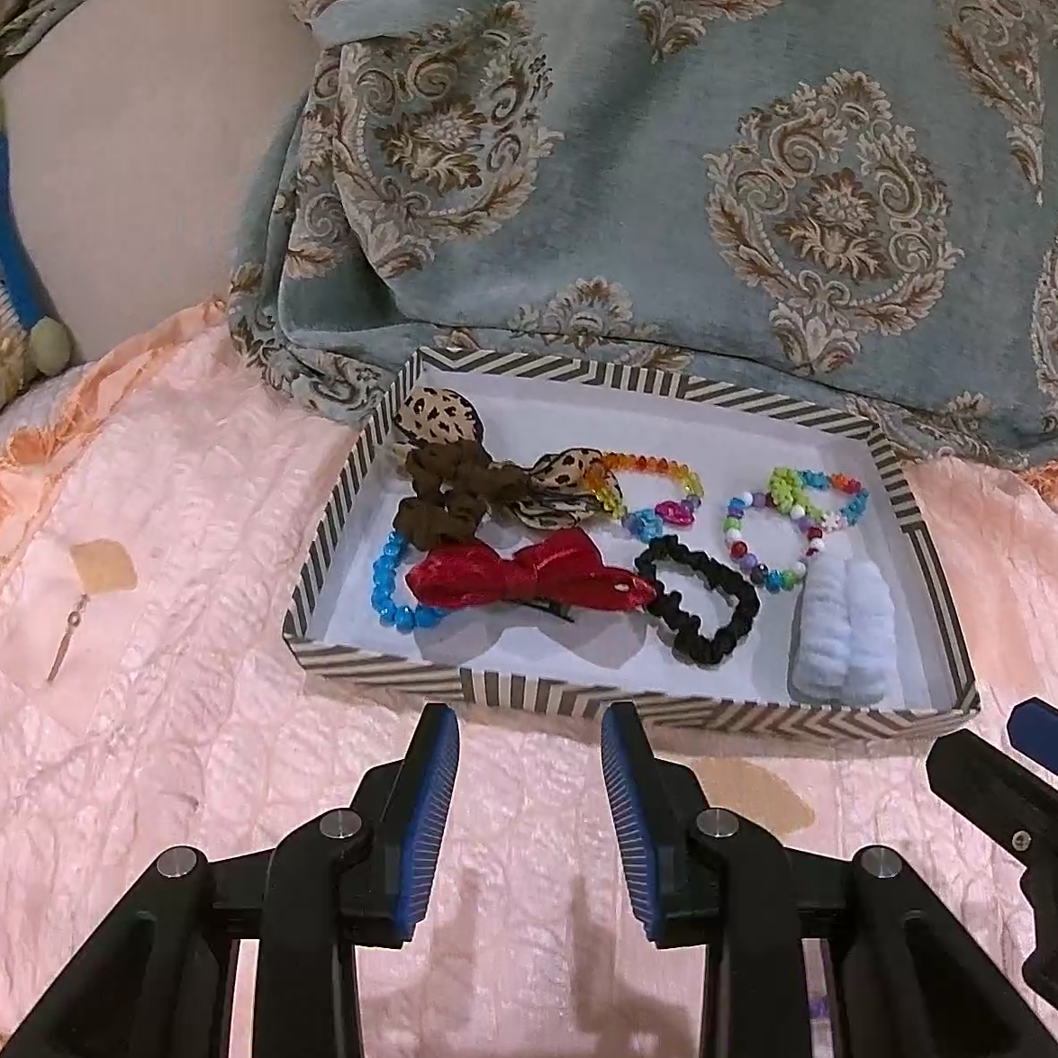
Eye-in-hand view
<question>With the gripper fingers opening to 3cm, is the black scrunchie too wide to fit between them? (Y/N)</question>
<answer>Y</answer>
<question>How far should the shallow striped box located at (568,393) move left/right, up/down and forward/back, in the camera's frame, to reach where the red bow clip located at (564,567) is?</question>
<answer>left: 1cm; down: 12cm; back: 10cm</answer>
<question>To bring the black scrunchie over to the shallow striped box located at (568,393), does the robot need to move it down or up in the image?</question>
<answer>up</answer>
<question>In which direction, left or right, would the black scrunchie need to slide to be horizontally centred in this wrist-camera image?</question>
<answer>left</answer>
